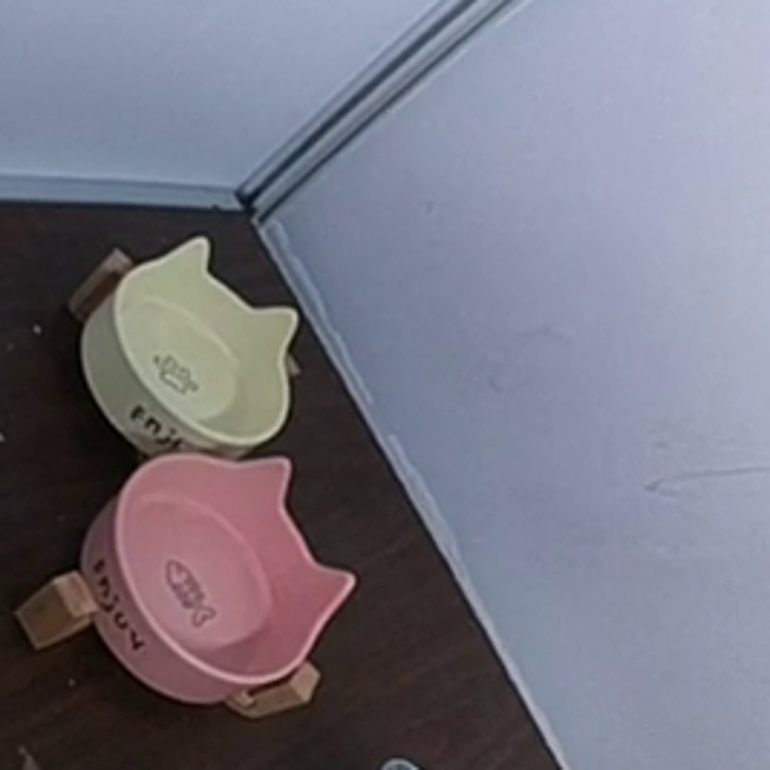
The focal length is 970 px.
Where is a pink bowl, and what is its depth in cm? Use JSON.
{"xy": [214, 595], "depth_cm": 51.3}
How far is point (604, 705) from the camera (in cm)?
75.5
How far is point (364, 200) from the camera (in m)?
0.776
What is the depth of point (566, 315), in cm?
70.8
